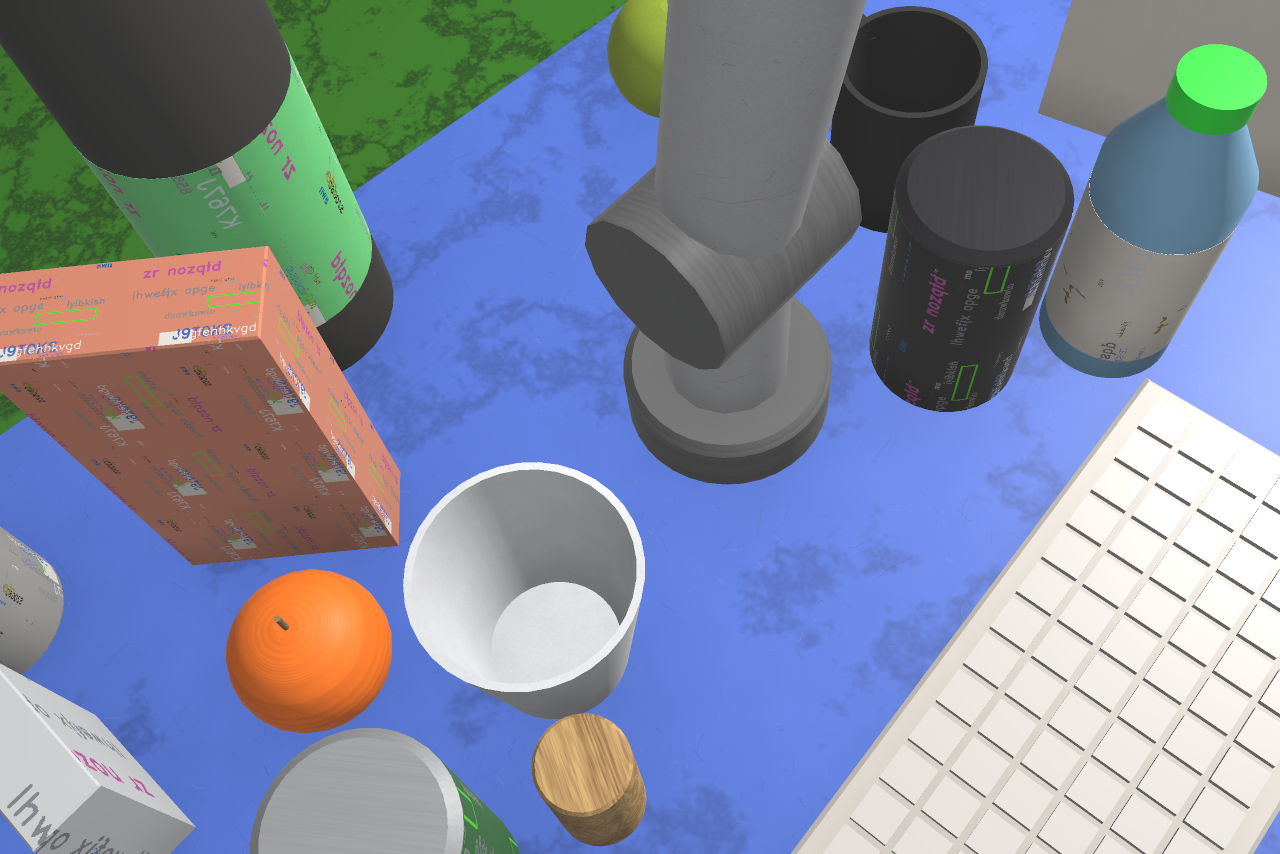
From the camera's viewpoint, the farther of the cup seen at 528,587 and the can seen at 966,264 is the cup.
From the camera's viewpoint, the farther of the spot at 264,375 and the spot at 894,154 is the spot at 894,154.
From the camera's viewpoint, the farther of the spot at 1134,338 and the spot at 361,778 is the spot at 1134,338.
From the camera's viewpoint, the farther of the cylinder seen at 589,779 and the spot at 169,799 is the spot at 169,799.
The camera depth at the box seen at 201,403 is 16.8 in.
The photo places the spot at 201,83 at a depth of 16.8 in.
